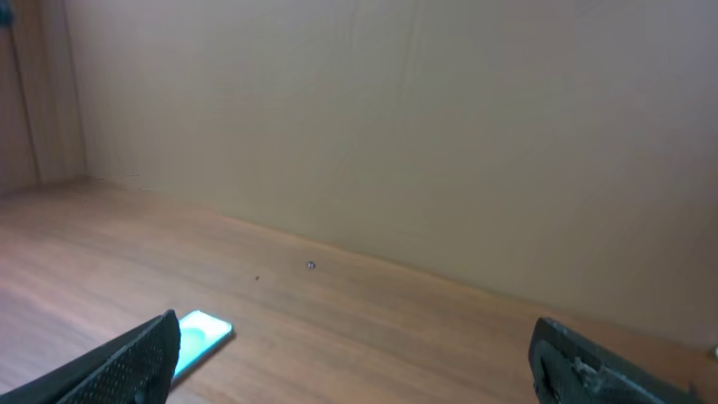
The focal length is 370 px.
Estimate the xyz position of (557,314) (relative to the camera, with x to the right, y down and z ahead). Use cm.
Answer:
(31.8, 18.0, 56.9)

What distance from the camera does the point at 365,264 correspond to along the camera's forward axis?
0.664 meters

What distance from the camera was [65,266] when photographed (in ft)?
1.819

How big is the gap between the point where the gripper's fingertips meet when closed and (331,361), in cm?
36.9

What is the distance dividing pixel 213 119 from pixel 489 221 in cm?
57.4

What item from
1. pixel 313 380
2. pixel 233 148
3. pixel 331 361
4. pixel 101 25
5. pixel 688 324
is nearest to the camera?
pixel 313 380

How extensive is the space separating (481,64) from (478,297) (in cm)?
36.5

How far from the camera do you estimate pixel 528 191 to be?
55.3cm

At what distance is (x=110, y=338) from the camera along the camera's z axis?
427 mm

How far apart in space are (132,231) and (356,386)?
0.537 metres

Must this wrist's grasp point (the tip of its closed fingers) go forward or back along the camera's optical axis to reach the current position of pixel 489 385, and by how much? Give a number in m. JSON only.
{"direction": "forward", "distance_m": 0.325}

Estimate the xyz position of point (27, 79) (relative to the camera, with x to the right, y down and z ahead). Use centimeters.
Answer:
(-73.5, -27.3, 80.8)

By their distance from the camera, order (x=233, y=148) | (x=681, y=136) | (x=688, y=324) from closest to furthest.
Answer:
(x=681, y=136), (x=688, y=324), (x=233, y=148)

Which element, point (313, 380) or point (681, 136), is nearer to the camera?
point (313, 380)

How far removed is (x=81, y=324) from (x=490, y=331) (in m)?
0.535

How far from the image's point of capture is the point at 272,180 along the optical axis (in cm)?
73.7

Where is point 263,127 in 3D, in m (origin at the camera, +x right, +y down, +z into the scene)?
(-0.181, -0.143, 0.711)

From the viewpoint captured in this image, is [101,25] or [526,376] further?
[101,25]

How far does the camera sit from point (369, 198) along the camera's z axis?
662 mm

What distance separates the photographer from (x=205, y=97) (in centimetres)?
74.5

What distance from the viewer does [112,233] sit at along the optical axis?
0.672 meters

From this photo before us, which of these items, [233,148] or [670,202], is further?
[233,148]

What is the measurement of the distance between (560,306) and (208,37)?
0.796 m

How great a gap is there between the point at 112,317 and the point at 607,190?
68.9 centimetres

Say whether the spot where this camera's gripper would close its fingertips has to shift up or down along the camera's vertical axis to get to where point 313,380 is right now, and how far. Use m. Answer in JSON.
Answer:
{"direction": "down", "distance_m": 0.163}

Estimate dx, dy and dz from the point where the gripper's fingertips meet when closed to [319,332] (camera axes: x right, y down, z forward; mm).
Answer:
(-47, 138, 381)

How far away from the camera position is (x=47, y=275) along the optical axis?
0.528 m
